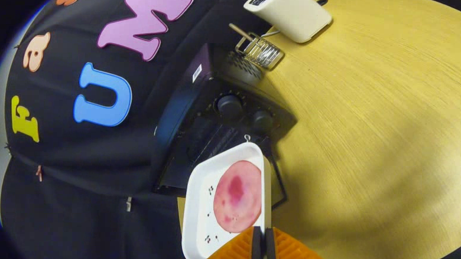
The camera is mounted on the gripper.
Along the camera's viewing axis, the toaster oven at pixel [221, 118] is 30.3cm out.
The food at pixel [237, 197] appears at a camera distance of 18.4cm.
The straight-line distance between the surface at [397, 224] and the surface at [372, 29] is 38.8cm.
Seen from the camera, the surface at [372, 29] lies at a depth of 25.0cm.
